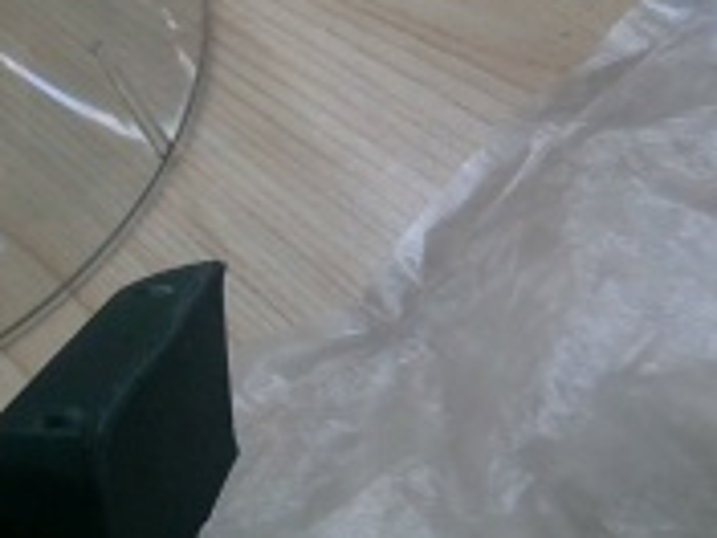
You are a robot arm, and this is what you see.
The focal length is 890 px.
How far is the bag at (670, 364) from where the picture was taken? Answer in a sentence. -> The bag at (670, 364) has a depth from the camera of 13.1 cm.
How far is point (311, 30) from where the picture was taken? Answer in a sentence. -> Point (311, 30) has a depth from the camera of 17.7 cm.
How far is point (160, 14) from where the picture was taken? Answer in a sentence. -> Point (160, 14) has a depth from the camera of 18.7 cm.
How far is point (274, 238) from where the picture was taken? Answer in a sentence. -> Point (274, 238) has a depth from the camera of 15.9 cm.
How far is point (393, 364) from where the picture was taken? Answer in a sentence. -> Point (393, 364) has a depth from the camera of 14.3 cm.
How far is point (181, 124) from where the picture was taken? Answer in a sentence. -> Point (181, 124) has a depth from the camera of 17.3 cm.
